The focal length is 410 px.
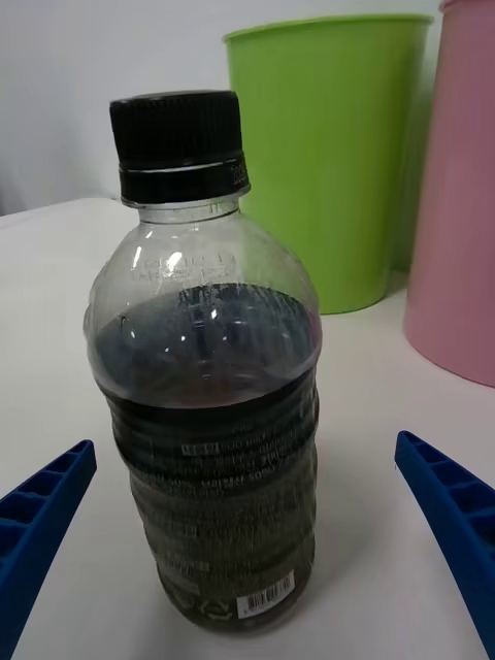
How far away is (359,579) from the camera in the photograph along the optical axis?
174 millimetres

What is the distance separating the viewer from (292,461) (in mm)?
119

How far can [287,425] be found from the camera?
0.111 metres

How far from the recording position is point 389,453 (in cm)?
23.3

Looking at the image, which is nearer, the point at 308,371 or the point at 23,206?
the point at 308,371

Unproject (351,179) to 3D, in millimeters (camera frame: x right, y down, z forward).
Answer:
(84, -119, 315)

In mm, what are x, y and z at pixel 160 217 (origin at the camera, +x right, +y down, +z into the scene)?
(-20, -28, 96)

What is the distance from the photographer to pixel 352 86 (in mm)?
279

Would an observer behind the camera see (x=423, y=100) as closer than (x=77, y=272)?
Yes

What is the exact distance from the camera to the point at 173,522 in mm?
123

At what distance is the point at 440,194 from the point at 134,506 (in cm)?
26.2

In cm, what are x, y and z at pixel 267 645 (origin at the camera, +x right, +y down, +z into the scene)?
(0.9, 12.1, 15.5)

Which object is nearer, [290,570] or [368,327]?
[290,570]

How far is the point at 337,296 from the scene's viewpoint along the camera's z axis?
1.208 feet

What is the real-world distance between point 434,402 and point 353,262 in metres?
0.142

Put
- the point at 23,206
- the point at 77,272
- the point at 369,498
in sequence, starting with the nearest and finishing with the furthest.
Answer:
the point at 369,498
the point at 77,272
the point at 23,206

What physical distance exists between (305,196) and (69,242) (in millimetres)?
438

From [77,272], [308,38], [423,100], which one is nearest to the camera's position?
[308,38]

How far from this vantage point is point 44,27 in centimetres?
75.3

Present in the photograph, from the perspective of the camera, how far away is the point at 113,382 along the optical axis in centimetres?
10.3

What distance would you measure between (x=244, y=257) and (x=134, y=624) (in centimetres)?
15.9

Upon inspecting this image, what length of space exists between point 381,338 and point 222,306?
270 millimetres

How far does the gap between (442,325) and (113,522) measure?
0.245 m
